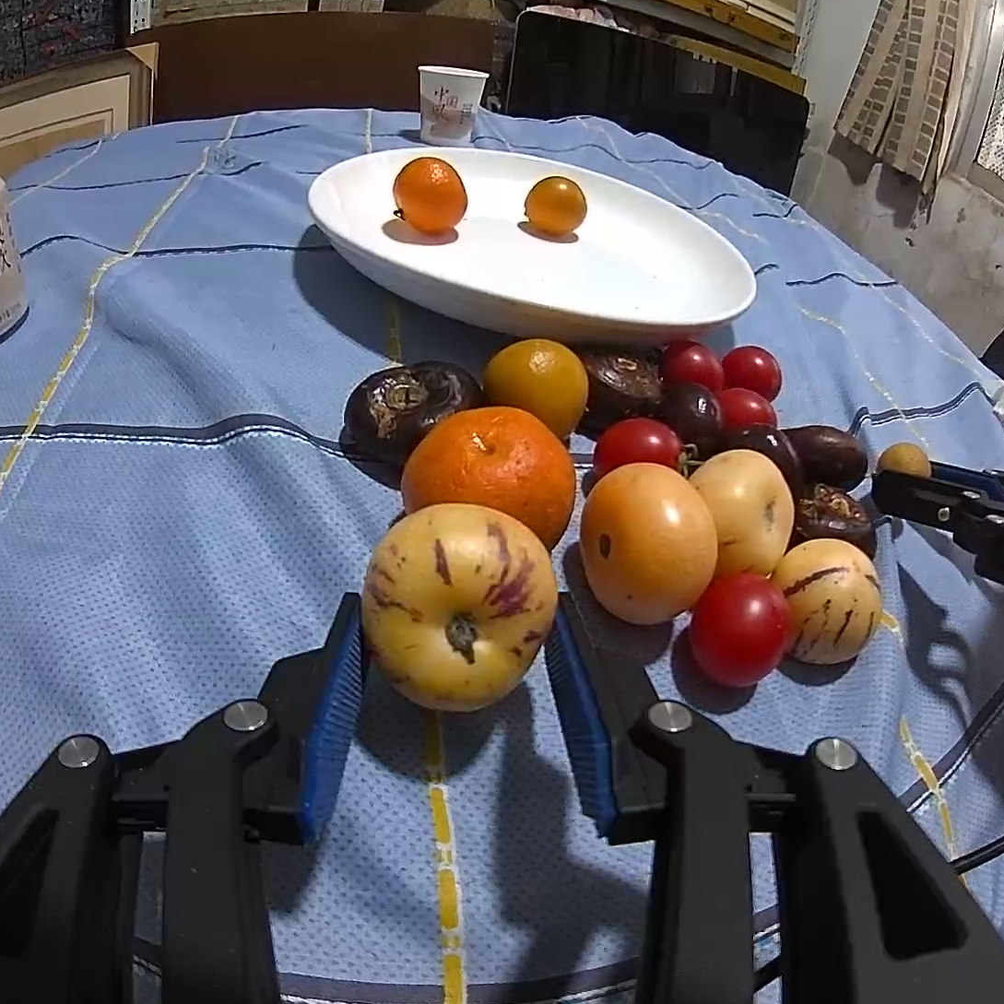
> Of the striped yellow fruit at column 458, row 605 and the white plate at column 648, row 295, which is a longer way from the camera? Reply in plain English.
I'd go with the white plate.
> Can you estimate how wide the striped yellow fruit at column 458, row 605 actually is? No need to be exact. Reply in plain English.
Maybe 0.04 m.
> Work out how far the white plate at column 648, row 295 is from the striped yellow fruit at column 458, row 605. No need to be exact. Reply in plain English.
I get 0.25 m.
